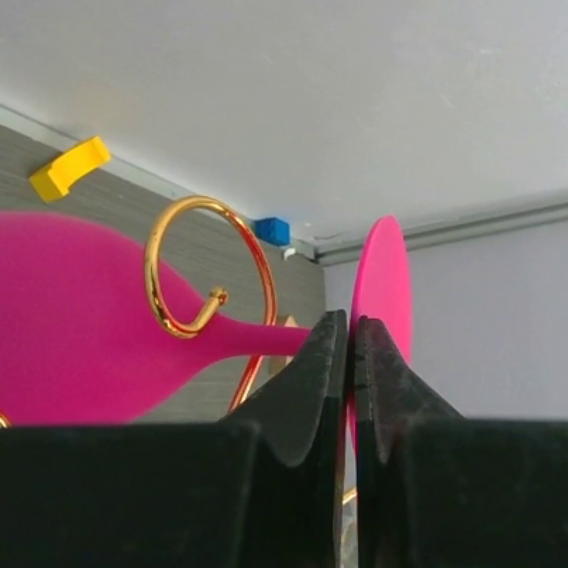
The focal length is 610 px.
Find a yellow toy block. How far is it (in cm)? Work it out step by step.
Position in the image: (69, 168)
Opposite edges: (37, 192), (105, 147)
Size in the image = √((105 − 37)² + (192 − 147)²) = 82 px
True size ≈ 7.6 cm
Depth = focal length × true size / size in the image = 610 × 7.6 / 82 = 56.5 cm
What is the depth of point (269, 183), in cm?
75.0
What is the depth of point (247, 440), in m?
0.037
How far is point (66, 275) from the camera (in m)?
0.181
